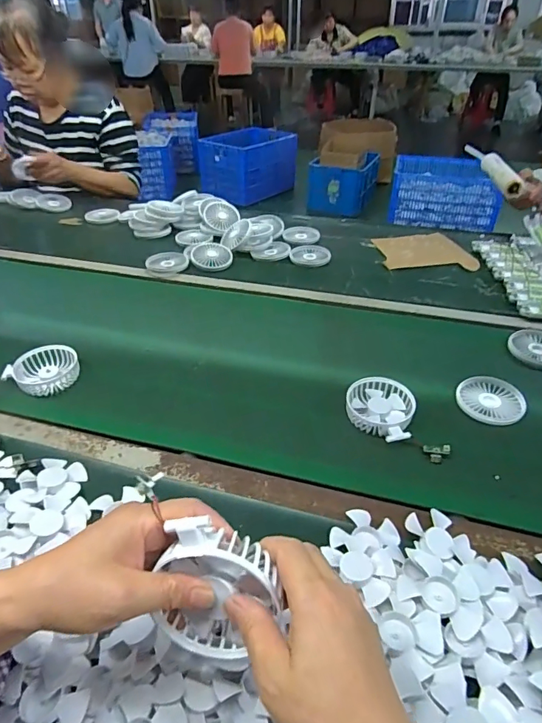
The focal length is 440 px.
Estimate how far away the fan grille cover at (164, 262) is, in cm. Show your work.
Endpoints: (144, 264), (189, 262)
Actual size ≈ 9.3 cm
Apparent size = √((189 - 144)² + (264 - 262)²) = 45 px
Distance from the camera = focal length · actual size / apparent size = 440 · 9.3 / 45 = 90.9 cm
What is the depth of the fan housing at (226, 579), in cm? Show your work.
Endpoints: (205, 515), (205, 659)
Actual size ≈ 9.5 cm
Apparent size = 659 - 515 = 144 px
Distance from the camera = focal length · actual size / apparent size = 440 · 9.5 / 144 = 29.0 cm
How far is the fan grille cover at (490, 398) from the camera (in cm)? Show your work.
Endpoints: (455, 390), (526, 412)
Actual size ≈ 10.4 cm
Apparent size = √((526 - 455)² + (412 - 390)²) = 74 px
Distance from the camera = focal length · actual size / apparent size = 440 · 10.4 / 74 = 61.8 cm
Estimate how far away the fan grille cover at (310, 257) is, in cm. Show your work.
Endpoints: (288, 256), (331, 256)
Actual size ≈ 9.3 cm
Apparent size = 331 - 288 = 43 px
Distance from the camera = focal length · actual size / apparent size = 440 · 9.3 / 43 = 95.2 cm
